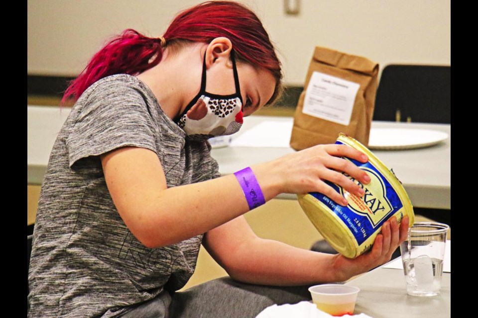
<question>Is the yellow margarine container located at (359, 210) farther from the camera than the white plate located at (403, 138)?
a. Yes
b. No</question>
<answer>b. No</answer>
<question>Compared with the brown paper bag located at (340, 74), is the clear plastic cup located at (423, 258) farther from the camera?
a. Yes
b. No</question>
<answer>b. No</answer>
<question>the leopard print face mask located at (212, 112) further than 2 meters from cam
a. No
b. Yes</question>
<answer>a. No</answer>
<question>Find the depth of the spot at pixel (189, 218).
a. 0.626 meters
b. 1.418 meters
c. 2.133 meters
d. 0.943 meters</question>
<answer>b. 1.418 meters</answer>
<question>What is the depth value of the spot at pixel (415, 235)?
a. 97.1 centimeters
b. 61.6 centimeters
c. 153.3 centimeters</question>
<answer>c. 153.3 centimeters</answer>
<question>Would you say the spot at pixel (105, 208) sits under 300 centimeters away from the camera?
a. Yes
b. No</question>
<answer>a. Yes</answer>
